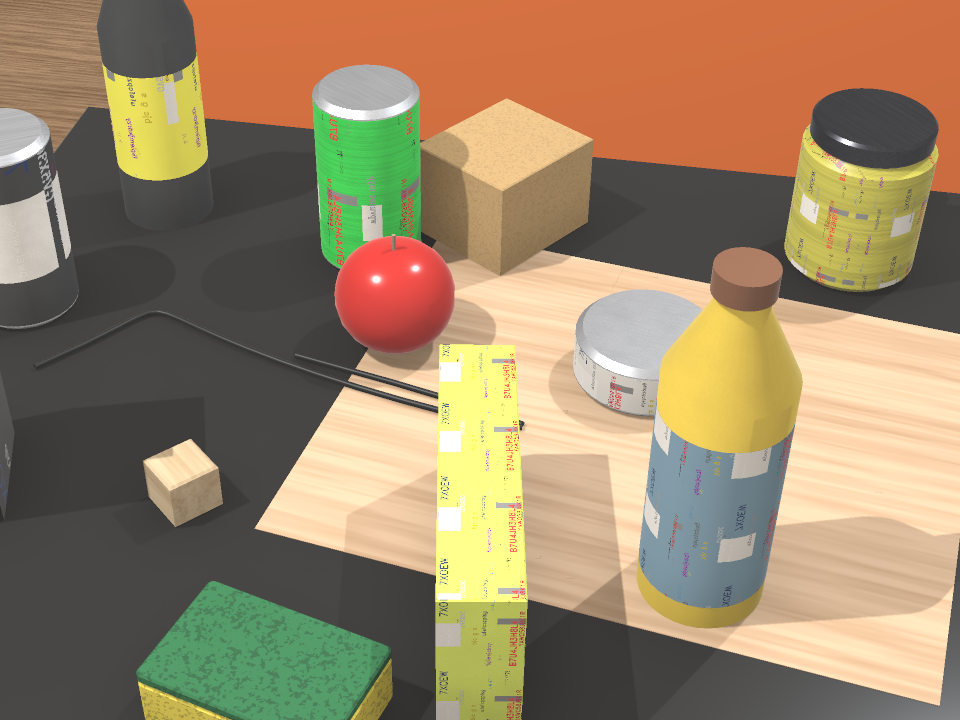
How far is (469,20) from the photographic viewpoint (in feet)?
3.954

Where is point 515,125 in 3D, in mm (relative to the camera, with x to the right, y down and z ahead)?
(24, -156, 1007)

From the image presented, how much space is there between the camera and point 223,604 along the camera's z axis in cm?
71.8

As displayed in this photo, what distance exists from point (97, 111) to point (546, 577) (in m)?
0.572

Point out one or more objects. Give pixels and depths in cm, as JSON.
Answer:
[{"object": "sponge", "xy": [261, 665], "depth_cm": 69.0}, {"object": "can", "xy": [366, 157], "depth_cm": 92.5}]

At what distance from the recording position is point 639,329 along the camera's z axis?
88.8 centimetres

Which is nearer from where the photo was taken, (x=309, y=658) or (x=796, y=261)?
(x=309, y=658)

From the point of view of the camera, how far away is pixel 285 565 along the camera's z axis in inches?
30.93

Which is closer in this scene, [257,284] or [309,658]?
[309,658]

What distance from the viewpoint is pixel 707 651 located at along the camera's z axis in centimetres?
74.5

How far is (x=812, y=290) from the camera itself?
981 millimetres

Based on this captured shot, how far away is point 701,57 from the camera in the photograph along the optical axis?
1192 mm

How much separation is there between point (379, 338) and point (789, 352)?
289 millimetres

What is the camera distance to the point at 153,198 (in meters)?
1.007

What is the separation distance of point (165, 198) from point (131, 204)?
1.11 inches

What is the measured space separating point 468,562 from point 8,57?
249.0 centimetres

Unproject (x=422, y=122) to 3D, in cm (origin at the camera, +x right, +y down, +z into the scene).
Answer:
(-4.8, -19.9, 127.1)

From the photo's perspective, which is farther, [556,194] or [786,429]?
[556,194]
